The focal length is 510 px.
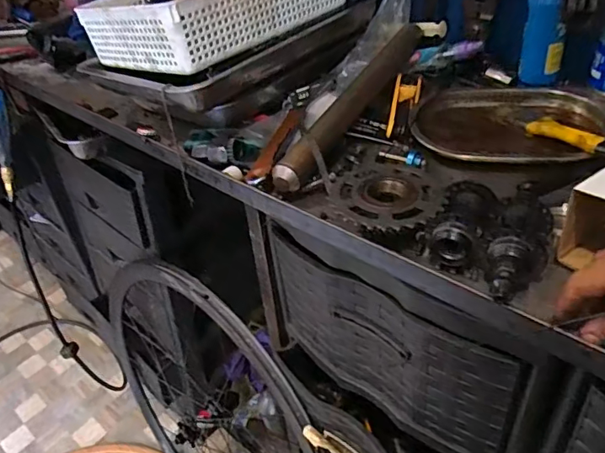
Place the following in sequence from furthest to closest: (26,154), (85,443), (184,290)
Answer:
(85,443), (26,154), (184,290)

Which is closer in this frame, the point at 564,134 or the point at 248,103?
the point at 564,134

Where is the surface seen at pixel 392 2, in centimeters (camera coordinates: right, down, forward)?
(12.9, -32.4, 73.4)

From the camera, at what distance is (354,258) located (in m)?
0.484

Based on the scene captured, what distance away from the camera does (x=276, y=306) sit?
0.716 m

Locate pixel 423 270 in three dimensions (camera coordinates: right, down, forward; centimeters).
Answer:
(10.1, 3.7, 43.8)

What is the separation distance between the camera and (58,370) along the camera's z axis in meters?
1.435

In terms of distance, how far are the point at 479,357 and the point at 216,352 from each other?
76.5 cm

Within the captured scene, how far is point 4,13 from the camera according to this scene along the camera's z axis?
1.211 metres

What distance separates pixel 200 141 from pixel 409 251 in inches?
11.78

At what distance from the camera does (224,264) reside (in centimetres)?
105.4

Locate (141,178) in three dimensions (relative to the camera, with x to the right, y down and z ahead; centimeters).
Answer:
(-26.2, -7.7, 82.3)

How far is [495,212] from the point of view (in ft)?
1.532

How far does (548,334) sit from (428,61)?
1.472ft

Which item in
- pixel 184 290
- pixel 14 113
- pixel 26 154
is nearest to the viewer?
pixel 184 290

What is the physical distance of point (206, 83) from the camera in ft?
1.865

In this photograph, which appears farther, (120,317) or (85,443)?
(85,443)

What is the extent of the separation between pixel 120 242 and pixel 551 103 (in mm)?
823

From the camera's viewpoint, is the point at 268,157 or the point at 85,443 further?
the point at 85,443

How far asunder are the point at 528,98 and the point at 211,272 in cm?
66.5

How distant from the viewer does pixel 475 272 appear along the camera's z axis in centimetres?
44.2

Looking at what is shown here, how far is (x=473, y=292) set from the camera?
0.413 metres

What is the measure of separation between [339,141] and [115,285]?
627 mm
